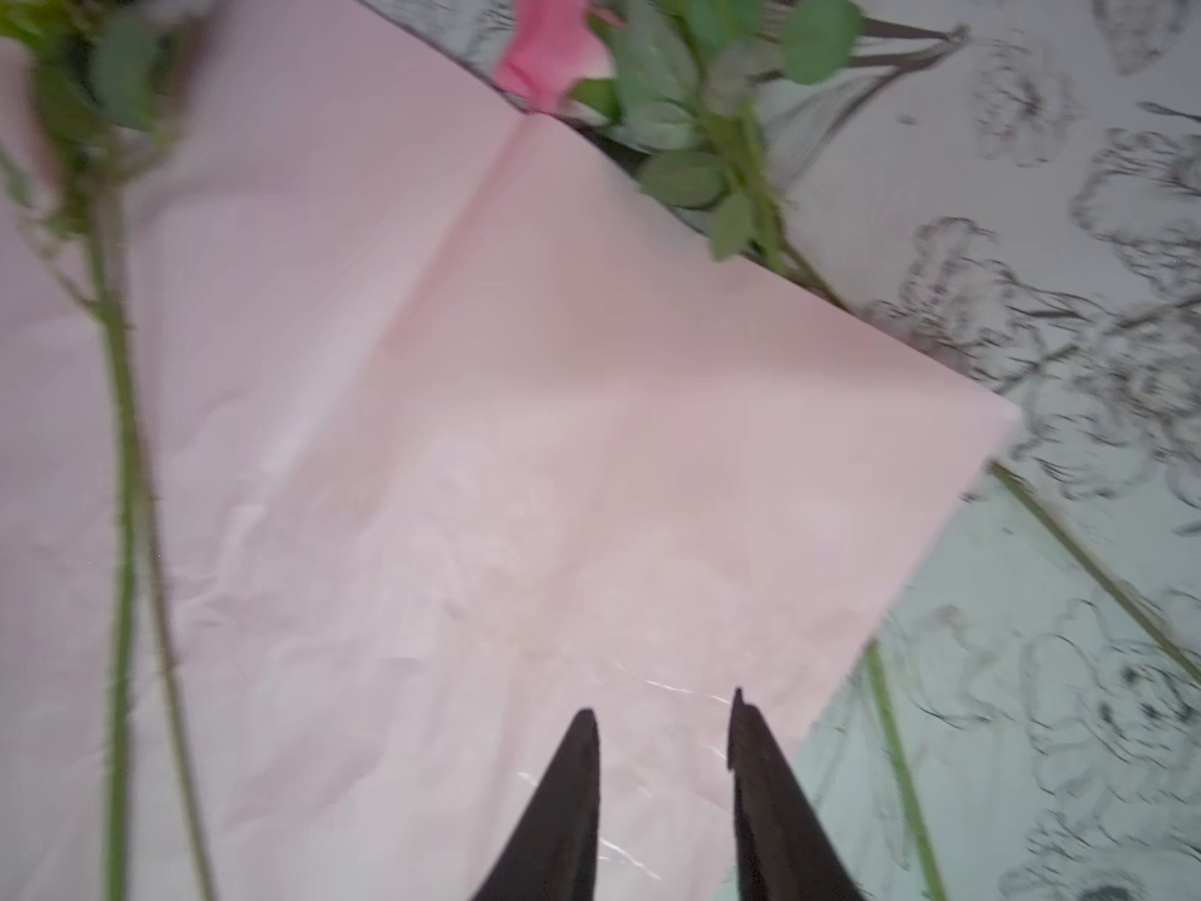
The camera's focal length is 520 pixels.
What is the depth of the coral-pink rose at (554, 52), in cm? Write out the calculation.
True size ≈ 4.0 cm
Edges: (512, 39), (598, 67)
Size in the image = √((598 - 512)² + (67 - 39)²) = 90 px
Depth = focal length · true size / size in the image = 520 · 4.0 / 90 = 23.1 cm
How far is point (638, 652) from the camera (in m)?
0.237
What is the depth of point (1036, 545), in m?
0.239
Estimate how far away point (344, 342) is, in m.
0.248
